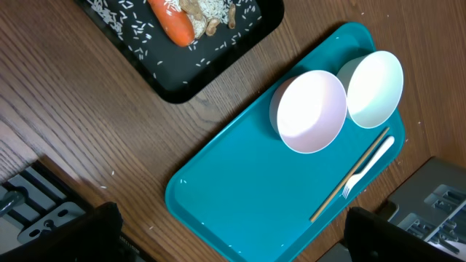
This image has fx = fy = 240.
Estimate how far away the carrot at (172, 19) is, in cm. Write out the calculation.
Real size ≈ 3.0 cm
Edge pixels: (161, 26), (185, 13)
Size in the image = √((185 − 161)² + (26 − 13)²) = 27 px
Depth = focal length × real size / size in the image = 240 × 3.0 / 27 = 26.7 cm
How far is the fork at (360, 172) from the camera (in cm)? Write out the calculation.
Real size ≈ 15.5 cm
Edge pixels: (342, 194), (392, 136)
Size in the image = √((392 − 342)² + (194 − 136)²) = 77 px
Depth = focal length × real size / size in the image = 240 × 15.5 / 77 = 48.3 cm
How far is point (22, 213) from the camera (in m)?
0.260
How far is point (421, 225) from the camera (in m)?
0.469
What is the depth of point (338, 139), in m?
0.431
